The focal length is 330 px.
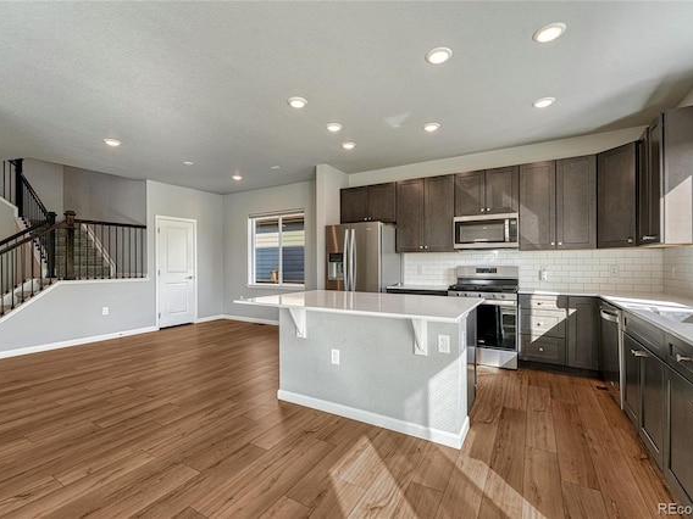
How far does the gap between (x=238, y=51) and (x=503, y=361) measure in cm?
396

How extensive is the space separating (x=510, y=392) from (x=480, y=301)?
45.5 inches

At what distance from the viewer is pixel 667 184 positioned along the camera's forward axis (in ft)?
8.39

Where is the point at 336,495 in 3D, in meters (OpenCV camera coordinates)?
(-0.05, 1.25, 1.73)

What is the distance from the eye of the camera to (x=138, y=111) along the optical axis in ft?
10.4

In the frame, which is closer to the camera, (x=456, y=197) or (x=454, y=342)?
(x=454, y=342)

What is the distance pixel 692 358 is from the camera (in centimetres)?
147

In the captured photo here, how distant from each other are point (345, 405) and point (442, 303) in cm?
110

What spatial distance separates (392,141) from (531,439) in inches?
129

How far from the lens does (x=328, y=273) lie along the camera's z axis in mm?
4816

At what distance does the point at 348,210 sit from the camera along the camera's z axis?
5133 millimetres

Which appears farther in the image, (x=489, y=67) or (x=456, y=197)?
(x=456, y=197)

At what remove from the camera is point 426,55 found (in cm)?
231

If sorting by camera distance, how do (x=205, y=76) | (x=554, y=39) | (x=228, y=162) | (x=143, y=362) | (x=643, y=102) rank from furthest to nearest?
(x=228, y=162) > (x=143, y=362) > (x=643, y=102) > (x=205, y=76) > (x=554, y=39)

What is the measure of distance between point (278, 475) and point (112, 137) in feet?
13.2

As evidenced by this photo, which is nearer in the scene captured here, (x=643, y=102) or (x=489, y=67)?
(x=489, y=67)

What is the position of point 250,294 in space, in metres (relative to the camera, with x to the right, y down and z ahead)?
(-1.97, 0.72, 6.76)

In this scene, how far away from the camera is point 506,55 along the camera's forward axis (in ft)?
7.62

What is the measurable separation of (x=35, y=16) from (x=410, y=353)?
3114 millimetres

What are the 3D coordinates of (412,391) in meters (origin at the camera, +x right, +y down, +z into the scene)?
(0.47, 0.94, 2.33)

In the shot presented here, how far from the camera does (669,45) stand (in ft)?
7.25

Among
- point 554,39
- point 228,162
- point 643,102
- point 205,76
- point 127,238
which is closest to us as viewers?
point 554,39

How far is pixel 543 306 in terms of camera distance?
143 inches
